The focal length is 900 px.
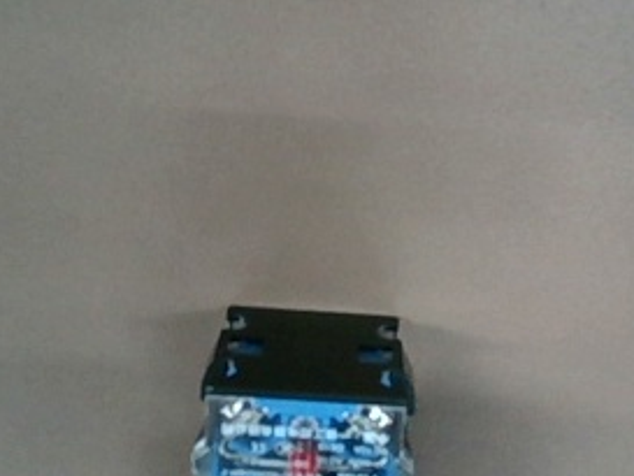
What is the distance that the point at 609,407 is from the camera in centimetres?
17.6

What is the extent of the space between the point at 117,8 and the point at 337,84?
0.122 ft

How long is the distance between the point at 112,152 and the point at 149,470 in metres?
0.070

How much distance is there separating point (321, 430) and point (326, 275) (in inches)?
1.23

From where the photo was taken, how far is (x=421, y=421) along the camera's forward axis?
17.9 cm

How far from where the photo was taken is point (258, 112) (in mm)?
152

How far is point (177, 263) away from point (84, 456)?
50mm

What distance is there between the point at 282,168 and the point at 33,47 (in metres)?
0.045

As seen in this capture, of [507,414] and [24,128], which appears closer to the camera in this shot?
[24,128]

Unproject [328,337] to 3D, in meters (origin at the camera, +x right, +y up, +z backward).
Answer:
(0.002, -0.018, -0.161)

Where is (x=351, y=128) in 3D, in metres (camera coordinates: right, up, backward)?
(0.006, 0.018, -0.152)

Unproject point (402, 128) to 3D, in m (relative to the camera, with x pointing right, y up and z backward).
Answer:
(0.015, 0.018, -0.152)

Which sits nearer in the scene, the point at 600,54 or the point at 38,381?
the point at 600,54

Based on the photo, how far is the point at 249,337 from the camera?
0.159 meters

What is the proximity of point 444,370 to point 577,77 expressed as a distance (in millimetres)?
61

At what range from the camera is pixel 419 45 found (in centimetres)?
14.6

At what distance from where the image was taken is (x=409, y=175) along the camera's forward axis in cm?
15.6

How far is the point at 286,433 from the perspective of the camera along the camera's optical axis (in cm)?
14.6

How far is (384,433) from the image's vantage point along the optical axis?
14.6 cm

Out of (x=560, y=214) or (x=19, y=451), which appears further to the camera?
(x=19, y=451)

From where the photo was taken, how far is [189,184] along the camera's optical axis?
0.158m
